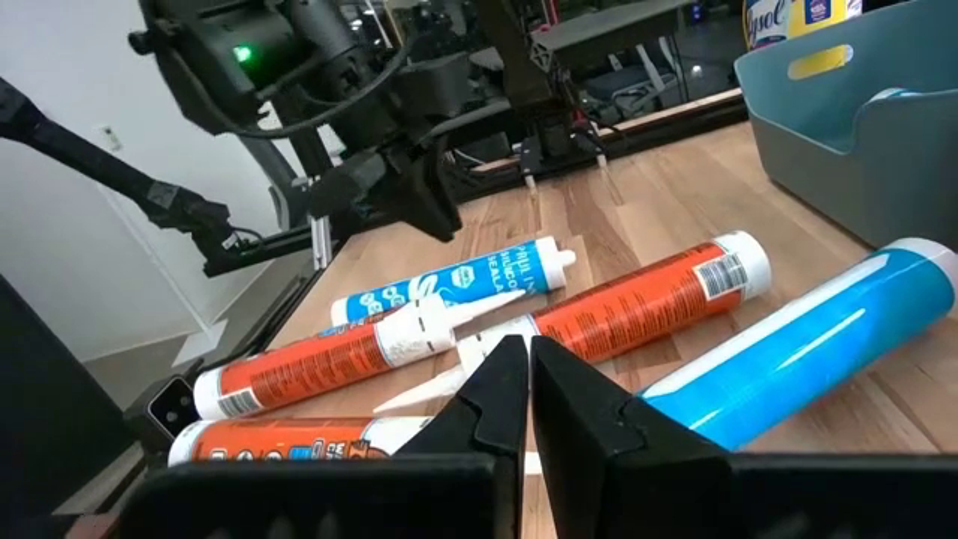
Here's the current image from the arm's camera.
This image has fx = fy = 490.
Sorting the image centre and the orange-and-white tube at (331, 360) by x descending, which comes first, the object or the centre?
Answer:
the centre
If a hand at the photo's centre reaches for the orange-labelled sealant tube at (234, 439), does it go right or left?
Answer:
left
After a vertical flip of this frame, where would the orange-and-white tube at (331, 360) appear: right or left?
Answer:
left
